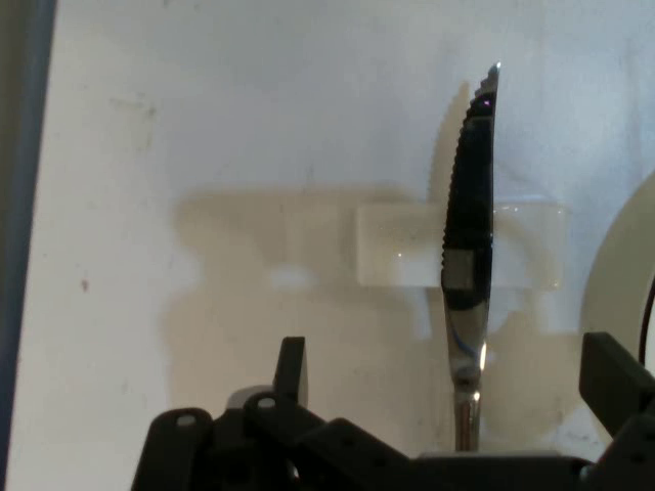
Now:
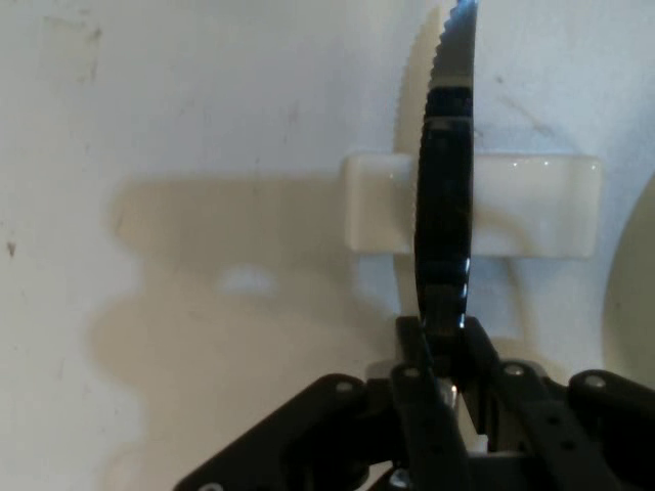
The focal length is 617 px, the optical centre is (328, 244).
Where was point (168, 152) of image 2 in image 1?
[209, 205]
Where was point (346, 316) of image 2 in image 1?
[357, 338]
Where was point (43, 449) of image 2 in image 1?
[111, 449]
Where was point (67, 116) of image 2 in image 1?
[128, 177]
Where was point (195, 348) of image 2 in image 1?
[233, 365]
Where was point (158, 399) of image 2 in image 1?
[203, 407]
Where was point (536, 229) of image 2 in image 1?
[513, 264]
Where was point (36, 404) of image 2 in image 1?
[105, 412]
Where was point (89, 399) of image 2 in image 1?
[148, 407]
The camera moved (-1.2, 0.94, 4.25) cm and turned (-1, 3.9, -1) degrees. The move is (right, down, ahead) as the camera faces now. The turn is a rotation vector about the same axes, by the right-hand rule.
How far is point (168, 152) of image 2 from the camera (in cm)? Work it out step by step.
Match in image 1: (209, 205)
Lens distortion: small
Corrected for the turn = (209, 205) rotated by (1, -3.9, 1) degrees = (165, 191)
Disparity in y = 191 - 152 = 39 px
Pixels from centre = 191 - 244 = -53 px
Depth = (focal length × move down - pixels from centre × move ahead) / disparity = (617 × 0.94 - (-53) × 4.25) / 39 = (579.98 - (-225.25)) / 39 = 805.23 / 39 = 20.6 cm
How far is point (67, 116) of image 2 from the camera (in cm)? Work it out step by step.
Match in image 1: (128, 177)
Lens distortion: small
Corrected for the turn = (128, 177) rotated by (1, -3.9, 1) degrees = (81, 160)
Disparity in y = 160 - 116 = 44 px
Pixels from centre = 160 - 244 = -84 px
Depth = (focal length × move down - pixels from centre × move ahead) / disparity = (617 × 0.94 - (-84) × 4.25) / 44 = (579.98 - (-357)) / 44 = 936.98 / 44 = 21.3 cm
